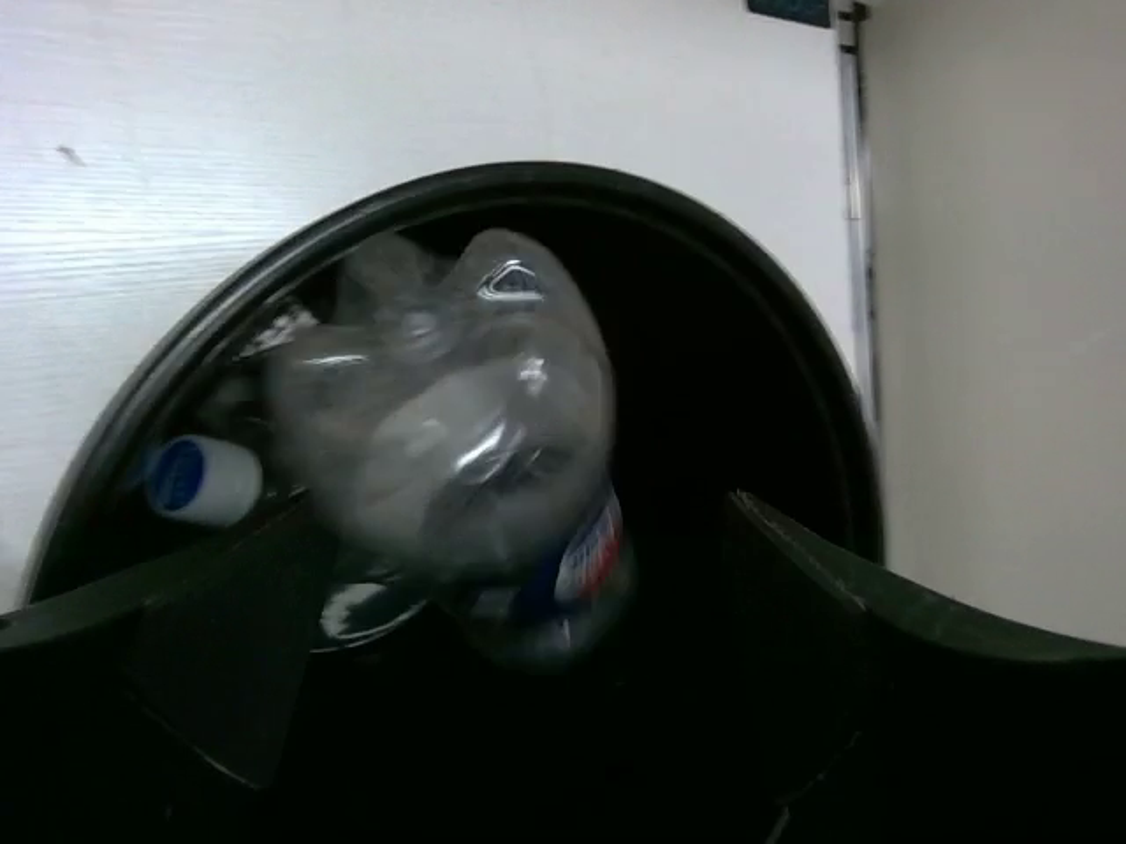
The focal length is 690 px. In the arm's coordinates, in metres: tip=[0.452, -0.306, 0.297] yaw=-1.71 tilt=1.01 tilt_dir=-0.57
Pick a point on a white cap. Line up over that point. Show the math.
White cap: pixel (204, 482)
Spot straight below the gripper: (270, 455)
Error right in the image ≈ -0.049 m
Error up in the image ≈ -0.002 m
Image right, in the arm's axes = (cos(yaw), sin(yaw)) = (cos(-1.71), sin(-1.71)) = (-0.139, -0.990)
Image up, in the arm's axes = (-sin(yaw), cos(yaw)) = (0.990, -0.139)
Move = error right × image right + error up × image up = -0.049 × (-0.139, -0.990) + (-0.002) × (0.990, -0.139) = (0.005, 0.049) m
Target = tip + move = (0.452, -0.306) + (0.005, 0.049) = (0.457, -0.257) m
Length of the move = √(0.005² + 0.049²) = 0.049 m
Lined up before the move (within 0.02 m)? 0.049 ≥ 0.02, so no
